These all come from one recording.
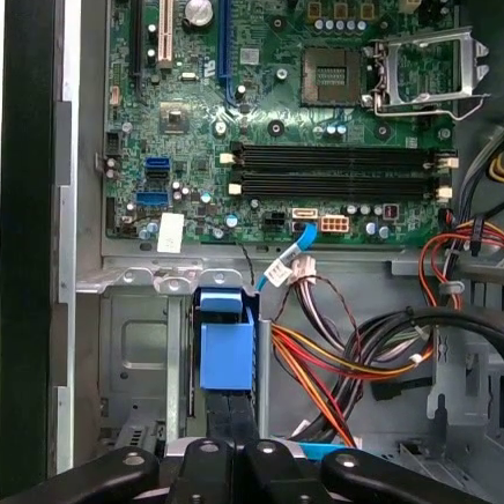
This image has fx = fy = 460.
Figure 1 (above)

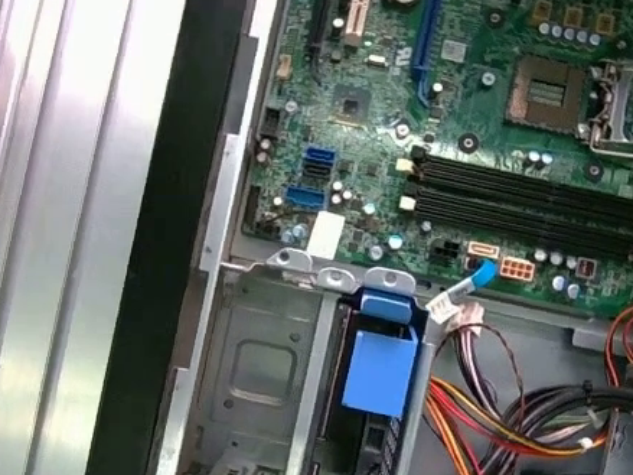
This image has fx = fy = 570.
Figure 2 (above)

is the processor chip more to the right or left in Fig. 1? right
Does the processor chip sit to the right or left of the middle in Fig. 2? right
